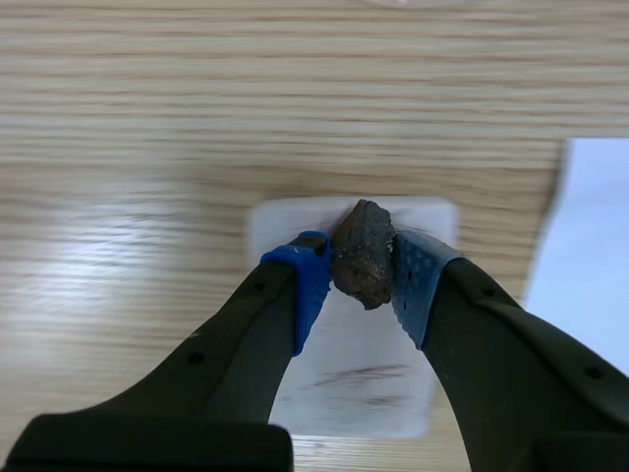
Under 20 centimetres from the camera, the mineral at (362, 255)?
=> Yes
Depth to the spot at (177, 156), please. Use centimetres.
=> 12.0 centimetres, roughly.
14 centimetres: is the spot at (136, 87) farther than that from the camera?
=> No
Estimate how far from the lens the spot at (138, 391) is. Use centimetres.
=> Its depth is about 6.7 centimetres.
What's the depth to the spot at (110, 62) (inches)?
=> 4.3 inches or so.
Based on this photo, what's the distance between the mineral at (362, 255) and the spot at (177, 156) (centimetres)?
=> About 6.6 centimetres apart.
